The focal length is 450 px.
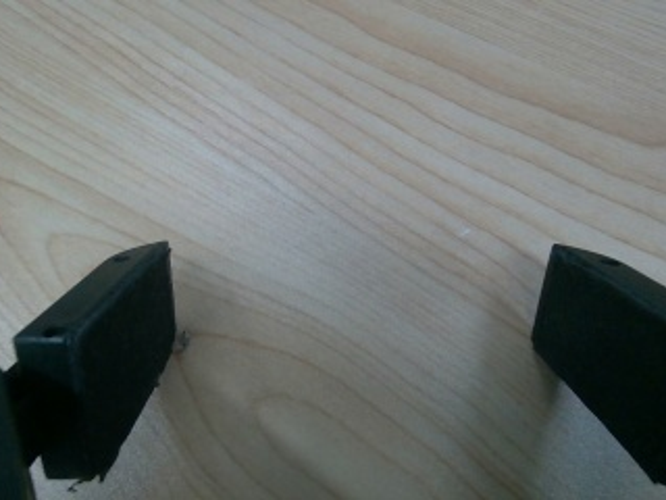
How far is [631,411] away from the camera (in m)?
0.069

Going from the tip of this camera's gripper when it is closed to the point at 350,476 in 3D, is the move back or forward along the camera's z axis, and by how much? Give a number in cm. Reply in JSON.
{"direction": "back", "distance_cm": 2.3}

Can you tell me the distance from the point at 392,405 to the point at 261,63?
108 millimetres

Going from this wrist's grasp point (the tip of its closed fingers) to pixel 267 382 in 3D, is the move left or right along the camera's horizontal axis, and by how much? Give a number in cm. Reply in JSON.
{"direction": "left", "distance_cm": 1.7}

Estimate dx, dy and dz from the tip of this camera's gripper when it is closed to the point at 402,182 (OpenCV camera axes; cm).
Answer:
(1.6, -2.5, 1.0)

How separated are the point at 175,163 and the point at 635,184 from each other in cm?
12.5

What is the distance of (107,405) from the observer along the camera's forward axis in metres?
0.064

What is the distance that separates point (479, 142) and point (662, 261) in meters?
0.054

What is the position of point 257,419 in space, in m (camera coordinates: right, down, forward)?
(-0.016, 0.035, 0.093)

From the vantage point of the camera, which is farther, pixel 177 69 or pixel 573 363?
pixel 177 69

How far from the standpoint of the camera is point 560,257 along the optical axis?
85 mm

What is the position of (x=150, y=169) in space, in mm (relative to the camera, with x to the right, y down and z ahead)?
(-50, -22, 121)

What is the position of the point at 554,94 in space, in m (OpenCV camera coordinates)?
(0.067, -0.047, 0.140)

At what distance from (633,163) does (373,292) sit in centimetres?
8.3

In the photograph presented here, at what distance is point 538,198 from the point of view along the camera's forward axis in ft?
0.399

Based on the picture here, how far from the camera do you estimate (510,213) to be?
0.119m

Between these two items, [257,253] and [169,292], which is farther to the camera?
[257,253]

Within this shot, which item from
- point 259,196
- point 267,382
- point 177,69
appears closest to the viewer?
point 267,382

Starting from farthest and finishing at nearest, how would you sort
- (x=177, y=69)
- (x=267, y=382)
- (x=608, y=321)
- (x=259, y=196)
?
(x=177, y=69)
(x=259, y=196)
(x=267, y=382)
(x=608, y=321)

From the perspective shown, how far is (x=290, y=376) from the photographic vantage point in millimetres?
98

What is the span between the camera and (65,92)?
0.133 meters

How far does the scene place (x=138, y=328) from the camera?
0.074 metres

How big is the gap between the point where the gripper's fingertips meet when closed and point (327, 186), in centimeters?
2.5

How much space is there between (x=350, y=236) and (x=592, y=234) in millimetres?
61

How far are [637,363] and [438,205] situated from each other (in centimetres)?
6.1

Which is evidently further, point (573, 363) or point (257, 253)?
point (257, 253)

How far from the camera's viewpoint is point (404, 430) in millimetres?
94
